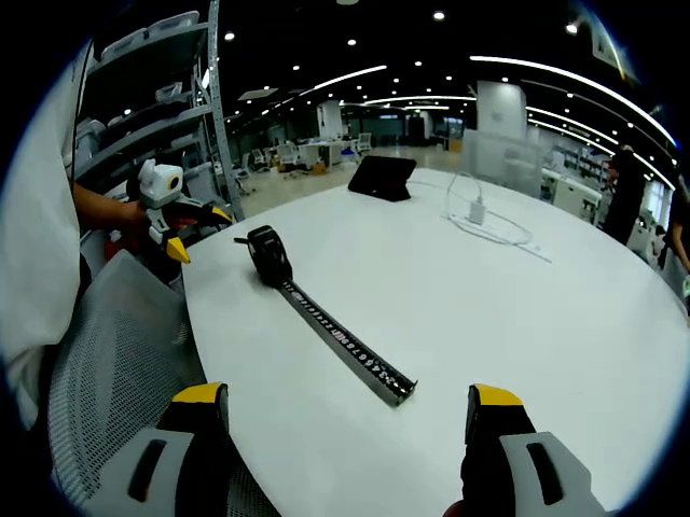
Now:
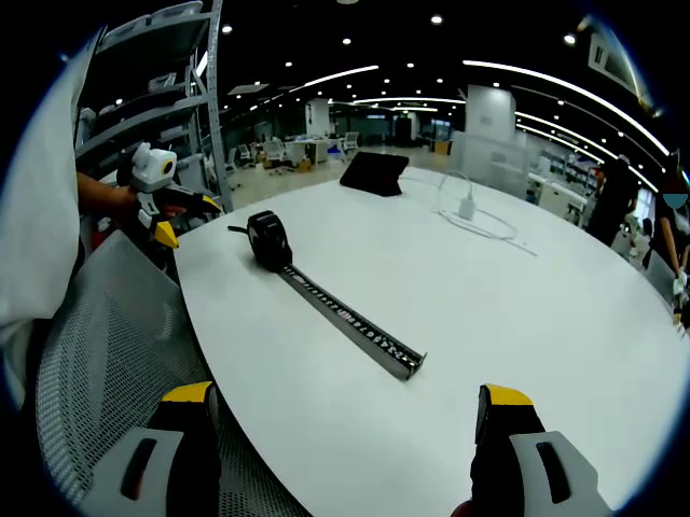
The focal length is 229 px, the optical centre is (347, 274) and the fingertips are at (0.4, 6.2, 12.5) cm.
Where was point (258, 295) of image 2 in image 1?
[258, 311]
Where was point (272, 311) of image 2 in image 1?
[269, 329]
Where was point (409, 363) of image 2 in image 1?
[400, 389]
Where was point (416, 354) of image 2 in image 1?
[408, 381]
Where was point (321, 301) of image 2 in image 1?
[317, 319]
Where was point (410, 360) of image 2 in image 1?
[401, 386]
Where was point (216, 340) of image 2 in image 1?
[218, 358]
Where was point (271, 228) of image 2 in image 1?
[268, 245]
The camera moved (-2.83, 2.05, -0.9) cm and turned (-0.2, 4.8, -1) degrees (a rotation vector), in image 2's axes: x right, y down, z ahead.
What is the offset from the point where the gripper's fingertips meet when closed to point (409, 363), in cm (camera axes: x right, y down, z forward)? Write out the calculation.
Match in image 1: (400, 389)
Lens distortion: large, but it mostly cancels out here
Corrected for the turn = (400, 389) rotated by (0.2, -4.8, 1) degrees = (378, 387)
Shift in x = 378 - 409 = -31 px
Pixels from centre = 378 - 347 = 31 px
Depth = (focal length * move right - pixels from centre * move ahead) / shift = (229 * (-2.83) - 31 * (-0.9)) / (-31) = (-648.07 - (-27.9)) / (-31) = -620.17 / (-31) = 20.0 cm
Right of the camera: about 5.8 cm
Down from the camera: about 8.4 cm
From the fingertips = (right, down, depth) - fingertips = (5.8, 8.4, 20.0) - (0.4, 6.2, 12.5) = (5.4, 2.2, 7.5) cm
Is that point where the fingertips would close? no
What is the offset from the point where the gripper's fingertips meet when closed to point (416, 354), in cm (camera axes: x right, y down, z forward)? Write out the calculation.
Match in image 1: (408, 381)
Lens distortion: small
Corrected for the turn = (408, 381) rotated by (0.2, -4.8, 1) degrees = (386, 379)
Shift in x = 386 - 416 = -30 px
Pixels from centre = 386 - 347 = 39 px
Depth = (focal length * move right - pixels from centre * move ahead) / shift = (229 * (-2.83) - 39 * (-0.9)) / (-30) = (-648.07 - (-35.1)) / (-30) = -612.97 / (-30) = 20.4 cm
Right of the camera: about 6.7 cm
Down from the camera: about 7.7 cm
From the fingertips = (right, down, depth) - fingertips = (6.7, 7.7, 20.4) - (0.4, 6.2, 12.5) = (6.3, 1.5, 7.9) cm
Is that point where the fingertips would close? no
